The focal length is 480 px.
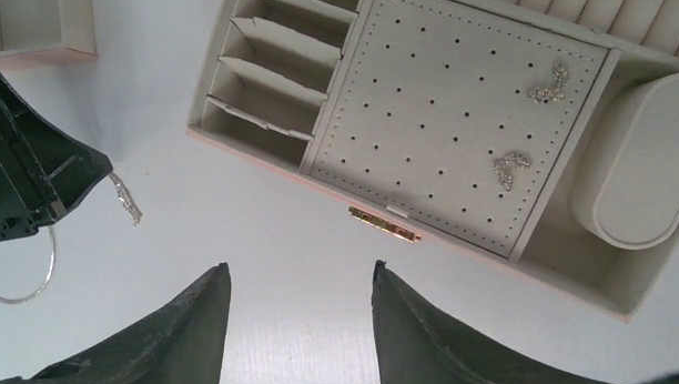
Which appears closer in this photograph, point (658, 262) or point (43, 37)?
point (658, 262)

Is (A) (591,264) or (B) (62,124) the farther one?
(B) (62,124)

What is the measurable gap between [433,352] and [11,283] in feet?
1.40

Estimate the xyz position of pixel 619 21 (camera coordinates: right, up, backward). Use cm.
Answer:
(11.6, 7.0, -21.0)

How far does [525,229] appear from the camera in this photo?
0.714 ft

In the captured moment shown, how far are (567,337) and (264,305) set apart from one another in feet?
0.64

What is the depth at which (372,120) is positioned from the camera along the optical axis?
231mm

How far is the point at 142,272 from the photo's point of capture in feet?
1.16

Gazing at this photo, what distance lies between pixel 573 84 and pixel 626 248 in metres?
0.07

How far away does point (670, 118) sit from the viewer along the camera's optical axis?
0.20 m

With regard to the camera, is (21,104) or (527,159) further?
(21,104)

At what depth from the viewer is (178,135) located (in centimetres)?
33.7

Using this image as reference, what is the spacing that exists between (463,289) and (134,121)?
257mm

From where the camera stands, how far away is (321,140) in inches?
9.21

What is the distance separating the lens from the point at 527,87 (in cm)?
21.5

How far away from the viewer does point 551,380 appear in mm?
69

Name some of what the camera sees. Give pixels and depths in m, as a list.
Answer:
- pink box [607,297]: 0.216 m

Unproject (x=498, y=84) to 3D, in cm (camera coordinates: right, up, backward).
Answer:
(6.9, 4.7, -21.8)
